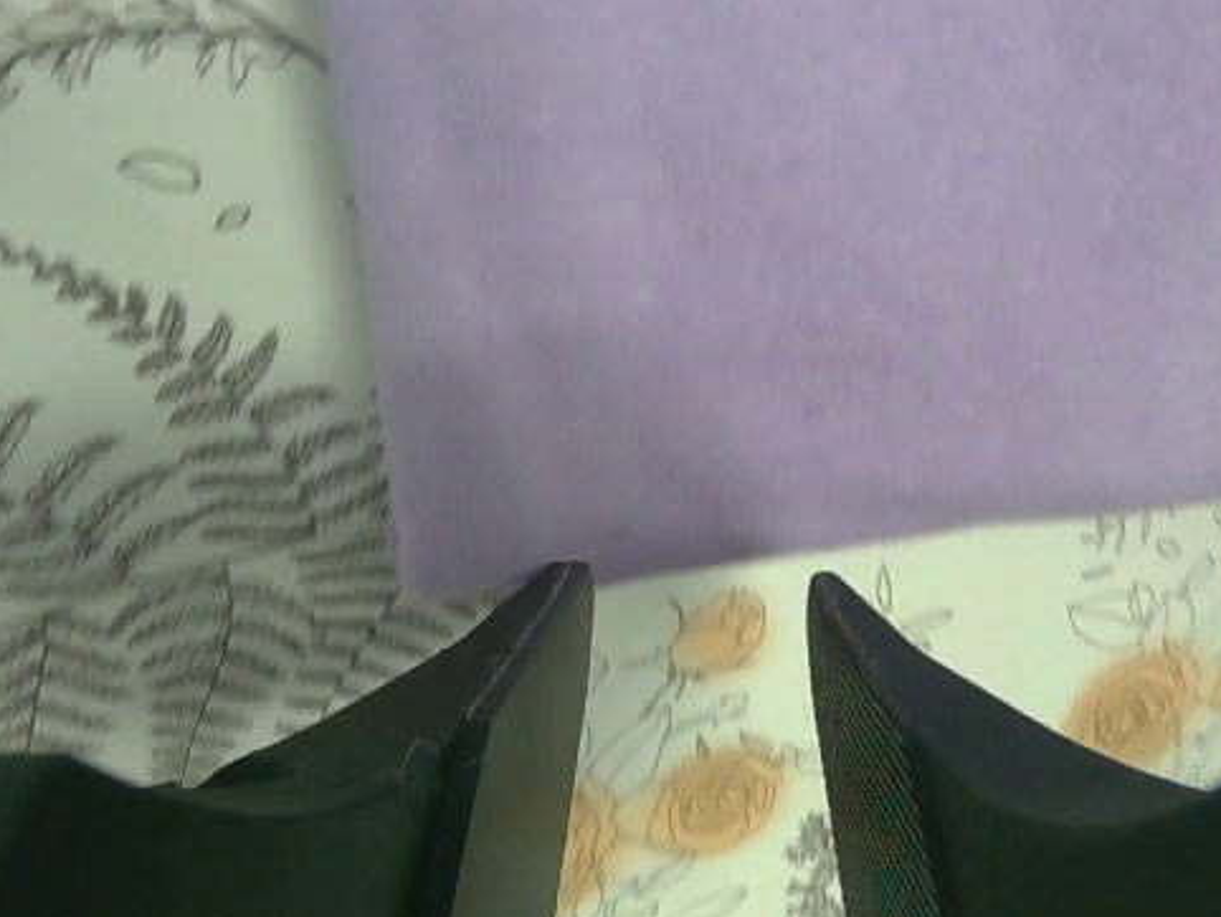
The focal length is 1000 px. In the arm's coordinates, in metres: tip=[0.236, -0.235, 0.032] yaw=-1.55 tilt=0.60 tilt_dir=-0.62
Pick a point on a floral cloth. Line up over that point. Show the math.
Floral cloth: pixel (153, 588)
Spot straight below the gripper: (647, 539)
Offset right in the picture ≈ -0.074 m
Offset up in the picture ≈ 0.005 m, after correcting for the viewing angle (in raw pixels, the point is below the landing spot)
Picture right, in the arm's axes = (cos(yaw), sin(yaw)) = (cos(-1.55), sin(-1.55)) = (0.021, -1.000)
Picture up, in the arm's axes = (-sin(yaw), cos(yaw)) = (1.000, 0.021)
Move = offset right × picture right + offset up × picture up = -0.074 × (0.021, -1.000) + 0.005 × (1.000, 0.021) = (0.003, 0.074) m
Target = tip + move = (0.236, -0.235) + (0.003, 0.074) = (0.239, -0.161) m
Distance to move = √(0.003² + 0.074²) = 0.074 m
Lined up already (within 0.02 m)? 0.074 ≥ 0.02, so no
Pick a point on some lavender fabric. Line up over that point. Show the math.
Lavender fabric: pixel (824, 198)
Spot straight below the gripper: (647, 539)
Offset right in the picture ≈ 0.027 m
Offset up in the picture ≈ 0.054 m
Picture right, in the arm's axes = (cos(yaw), sin(yaw)) = (cos(-1.55), sin(-1.55)) = (0.021, -1.000)
Picture up, in the arm's axes = (-sin(yaw), cos(yaw)) = (1.000, 0.021)
Move = offset right × picture right + offset up × picture up = 0.027 × (0.021, -1.000) + 0.054 × (1.000, 0.021) = (0.055, -0.026) m
Target = tip + move = (0.236, -0.235) + (0.055, -0.026) = (0.291, -0.261) m
Distance to move = √(0.055² + (-0.026)²) = 0.061 m
Lined up already (within 0.02 m)? 0.061 ≥ 0.02, so no
